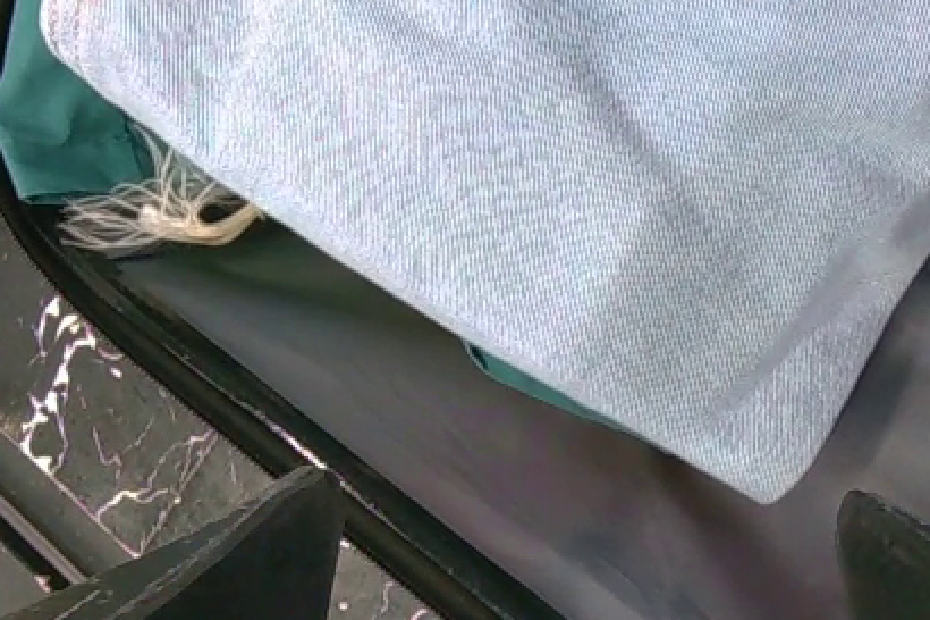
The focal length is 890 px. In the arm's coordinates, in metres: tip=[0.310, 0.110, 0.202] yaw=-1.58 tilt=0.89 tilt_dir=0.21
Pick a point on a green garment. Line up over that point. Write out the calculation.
Green garment: at (69, 146)
Where the gripper would land: (688, 463)
Offset right in the picture ≈ -0.190 m
Offset up in the picture ≈ 0.098 m
Picture right, in the arm's axes = (cos(yaw), sin(yaw)) = (cos(-1.58), sin(-1.58)) = (-0.009, -1.000)
Picture up, in the arm's axes = (-sin(yaw), cos(yaw)) = (1.000, -0.009)
Move = offset right × picture right + offset up × picture up = -0.190 × (-0.009, -1.000) + 0.098 × (1.000, -0.009) = (0.100, 0.189) m
Target = tip + move = (0.310, 0.110) + (0.100, 0.189) = (0.410, 0.299) m
Distance to move = √(0.100² + 0.189²) = 0.214 m
Lined up before moving (within 0.02 m)? 0.214 ≥ 0.02, so no
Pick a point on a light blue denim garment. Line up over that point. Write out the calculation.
Light blue denim garment: at (647, 112)
Where the gripper would land: (688, 463)
Offset right in the picture ≈ -0.005 m
Offset up in the picture ≈ 0.093 m
Picture right, in the arm's axes = (cos(yaw), sin(yaw)) = (cos(-1.58), sin(-1.58)) = (-0.009, -1.000)
Picture up, in the arm's axes = (-sin(yaw), cos(yaw)) = (1.000, -0.009)
Move = offset right × picture right + offset up × picture up = -0.005 × (-0.009, -1.000) + 0.093 × (1.000, -0.009) = (0.093, 0.004) m
Target = tip + move = (0.310, 0.110) + (0.093, 0.004) = (0.403, 0.114) m
Distance to move = √(0.093² + 0.004²) = 0.093 m
Lined up before moving (within 0.02 m)? 0.093 ≥ 0.02, so no
